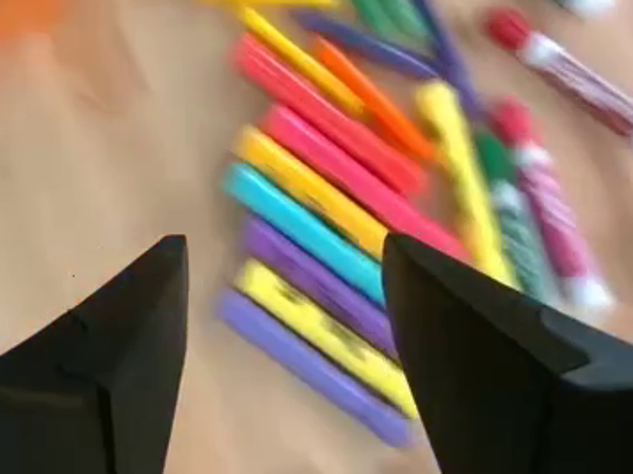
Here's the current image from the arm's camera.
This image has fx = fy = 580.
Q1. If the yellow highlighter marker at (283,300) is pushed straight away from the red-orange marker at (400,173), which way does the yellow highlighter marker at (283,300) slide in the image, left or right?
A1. Left

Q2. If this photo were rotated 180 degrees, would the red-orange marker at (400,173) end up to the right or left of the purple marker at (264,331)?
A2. Left

